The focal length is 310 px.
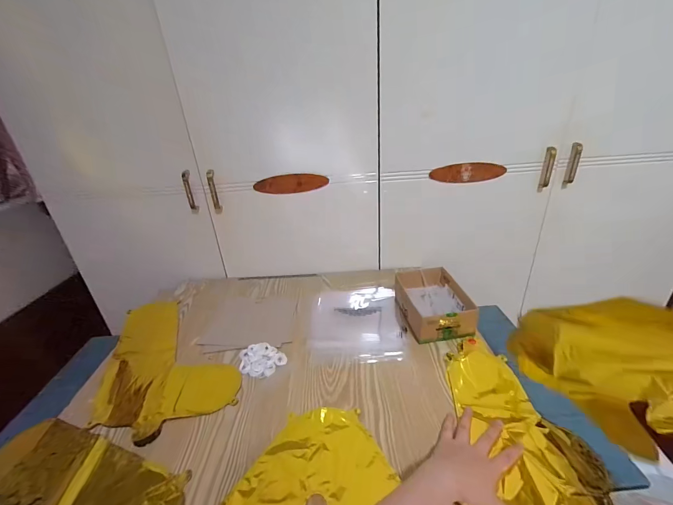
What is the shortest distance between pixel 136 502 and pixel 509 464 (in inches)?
19.85

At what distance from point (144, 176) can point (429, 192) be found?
0.892 metres

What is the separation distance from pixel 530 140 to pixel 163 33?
92.1cm

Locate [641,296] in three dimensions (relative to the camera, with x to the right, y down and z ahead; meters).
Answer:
(0.971, 0.140, 0.976)

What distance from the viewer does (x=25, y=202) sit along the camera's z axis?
1065mm

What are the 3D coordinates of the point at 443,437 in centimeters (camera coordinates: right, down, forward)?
(15.7, 27.1, 45.0)

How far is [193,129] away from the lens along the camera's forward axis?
0.775 m

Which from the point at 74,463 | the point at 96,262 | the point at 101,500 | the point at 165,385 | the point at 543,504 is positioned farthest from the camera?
the point at 96,262

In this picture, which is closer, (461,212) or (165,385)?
(165,385)

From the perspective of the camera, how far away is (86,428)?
51.8cm

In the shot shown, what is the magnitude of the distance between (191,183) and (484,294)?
3.059 feet

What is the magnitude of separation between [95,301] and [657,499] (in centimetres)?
149.5

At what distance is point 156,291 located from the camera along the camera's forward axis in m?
0.927

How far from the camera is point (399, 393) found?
0.538 m

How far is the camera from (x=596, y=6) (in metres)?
0.640

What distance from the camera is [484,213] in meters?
0.913

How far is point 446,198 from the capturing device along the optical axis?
0.903 m

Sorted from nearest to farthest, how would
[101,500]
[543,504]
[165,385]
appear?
[543,504]
[101,500]
[165,385]

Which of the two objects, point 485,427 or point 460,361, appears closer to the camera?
point 485,427

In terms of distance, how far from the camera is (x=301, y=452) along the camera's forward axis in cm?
45.8

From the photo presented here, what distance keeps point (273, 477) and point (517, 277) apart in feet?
2.861

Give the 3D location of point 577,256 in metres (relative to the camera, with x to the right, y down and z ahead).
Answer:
(0.731, 0.012, 0.931)

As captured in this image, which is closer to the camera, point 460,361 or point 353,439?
point 353,439
